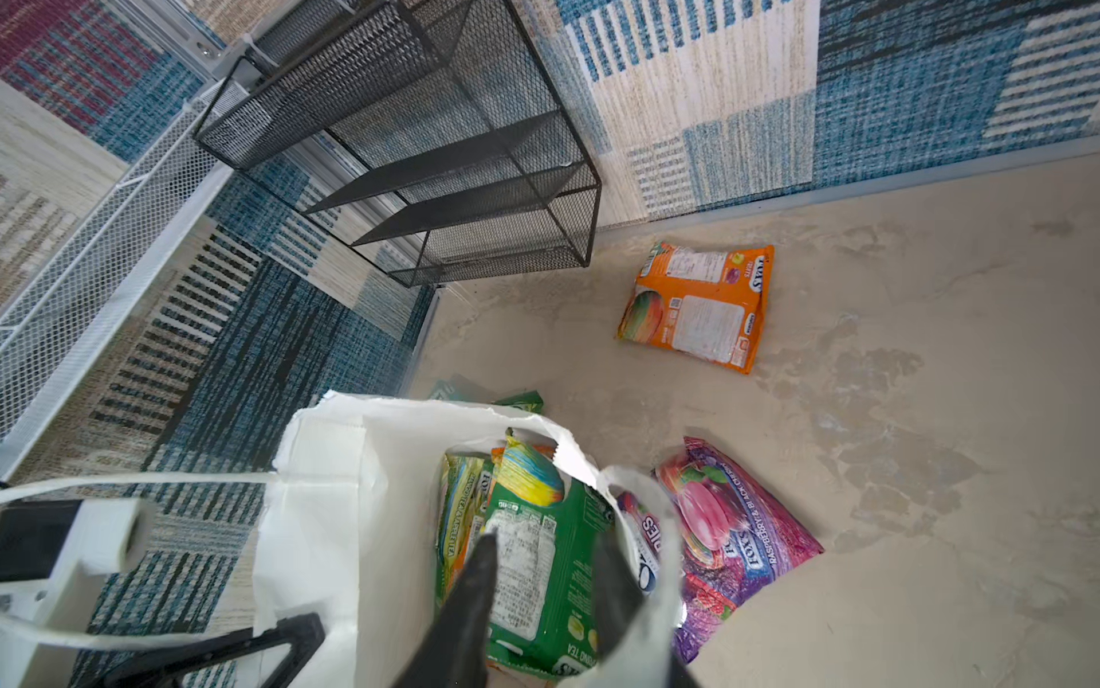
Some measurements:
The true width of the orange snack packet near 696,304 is 0.14 m.
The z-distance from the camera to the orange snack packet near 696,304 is 0.42 m.
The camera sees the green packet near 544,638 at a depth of 0.25 m.
